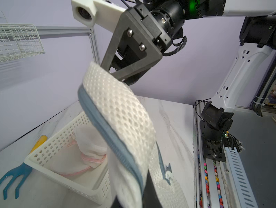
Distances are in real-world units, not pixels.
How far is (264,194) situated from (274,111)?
53.0 centimetres

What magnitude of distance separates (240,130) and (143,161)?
2.172ft

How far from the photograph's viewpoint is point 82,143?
37.5 centimetres

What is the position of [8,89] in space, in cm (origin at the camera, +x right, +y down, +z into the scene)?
(-50.7, -5.1, 45.2)

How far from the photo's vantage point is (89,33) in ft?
2.520

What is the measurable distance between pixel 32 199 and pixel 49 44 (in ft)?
1.922

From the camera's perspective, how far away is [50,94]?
60.3 cm

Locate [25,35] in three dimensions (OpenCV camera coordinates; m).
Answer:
(-0.461, -0.261, 0.471)

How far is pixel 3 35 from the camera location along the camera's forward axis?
1.333ft

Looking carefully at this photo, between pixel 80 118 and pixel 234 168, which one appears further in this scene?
pixel 80 118

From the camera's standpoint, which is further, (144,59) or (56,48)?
(56,48)

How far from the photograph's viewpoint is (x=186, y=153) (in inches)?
17.40

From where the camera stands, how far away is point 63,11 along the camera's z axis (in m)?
0.591

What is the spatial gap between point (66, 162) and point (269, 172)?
66.4 centimetres

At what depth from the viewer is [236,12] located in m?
0.226

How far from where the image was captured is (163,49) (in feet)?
0.509

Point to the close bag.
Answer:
(119, 111)

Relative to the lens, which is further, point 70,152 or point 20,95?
point 20,95
